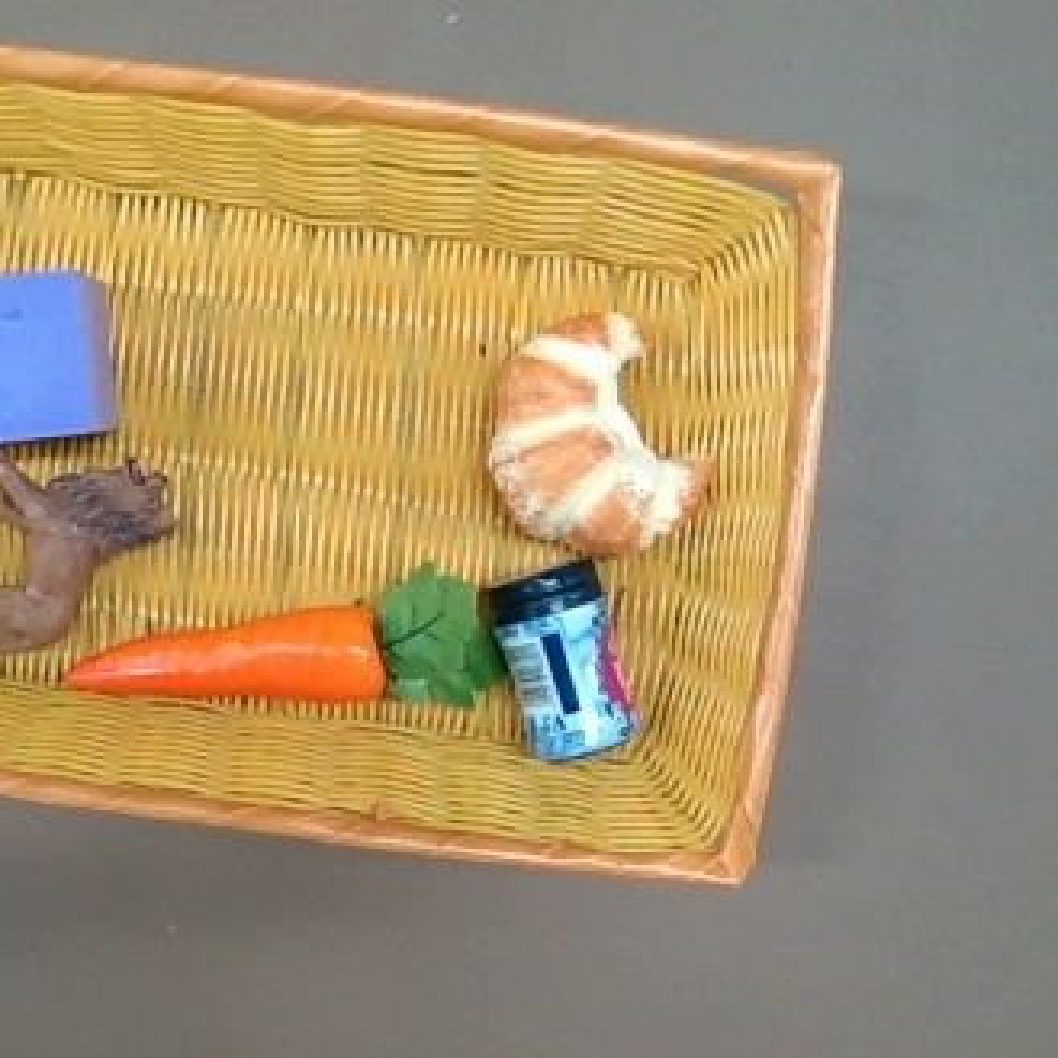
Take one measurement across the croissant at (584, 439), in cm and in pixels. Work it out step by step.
Real size ≈ 9.5 cm
Edge pixels: (528, 344), (648, 545)
Apparent size = √((648 − 528)² + (545 − 344)²) = 234 px
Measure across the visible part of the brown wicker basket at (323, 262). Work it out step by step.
Real size ≈ 28.3 cm
Edge pixels: (243, 823), (334, 89)
Apparent size = √((334 − 243)² + (823 − 89)²) = 740 px
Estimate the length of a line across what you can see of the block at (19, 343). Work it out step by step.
Real size ≈ 6.1 cm
Edge pixels: (13, 275), (29, 439)
Apparent size = √((29 − 13)² + (439 − 275)²) = 165 px
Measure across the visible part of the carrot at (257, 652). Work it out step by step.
Real size ≈ 12.2 cm
Edge pixels: (107, 652), (381, 652)
Apparent size = 381 − 107 = 274 px
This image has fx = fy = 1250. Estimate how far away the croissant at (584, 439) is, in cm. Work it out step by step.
Distance = focal length × real size / apparent size = 1250 × 9.5 / 234 = 50.7 cm
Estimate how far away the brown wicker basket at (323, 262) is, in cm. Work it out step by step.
Distance = focal length × real size / apparent size = 1250 × 28.3 / 740 = 47.8 cm
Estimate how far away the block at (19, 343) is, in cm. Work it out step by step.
Distance = focal length × real size / apparent size = 1250 × 6.1 / 165 = 46.2 cm
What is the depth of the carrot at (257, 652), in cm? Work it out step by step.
Distance = focal length × real size / apparent size = 1250 × 12.2 / 274 = 55.7 cm
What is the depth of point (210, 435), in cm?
54.0
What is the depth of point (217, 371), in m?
0.535
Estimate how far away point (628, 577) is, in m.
0.545
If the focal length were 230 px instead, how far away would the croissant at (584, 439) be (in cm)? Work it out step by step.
Distance = focal length × real size / apparent size = 230 × 9.5 / 234 = 9.3 cm
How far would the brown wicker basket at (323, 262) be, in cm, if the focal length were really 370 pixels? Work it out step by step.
Distance = focal length × real size / apparent size = 370 × 28.3 / 740 = 14.2 cm
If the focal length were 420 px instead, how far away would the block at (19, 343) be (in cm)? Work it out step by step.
Distance = focal length × real size / apparent size = 420 × 6.1 / 165 = 15.5 cm
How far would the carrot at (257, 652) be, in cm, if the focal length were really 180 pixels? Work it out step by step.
Distance = focal length × real size / apparent size = 180 × 12.2 / 274 = 8.0 cm
